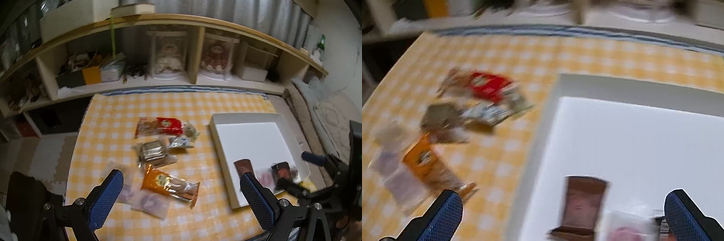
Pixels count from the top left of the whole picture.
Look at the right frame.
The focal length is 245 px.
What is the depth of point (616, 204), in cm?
28.3
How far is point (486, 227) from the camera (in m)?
0.275
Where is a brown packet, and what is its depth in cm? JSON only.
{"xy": [581, 211], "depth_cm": 27.2}
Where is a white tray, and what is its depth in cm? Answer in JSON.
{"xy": [647, 86], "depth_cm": 34.6}
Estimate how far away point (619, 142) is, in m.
0.336
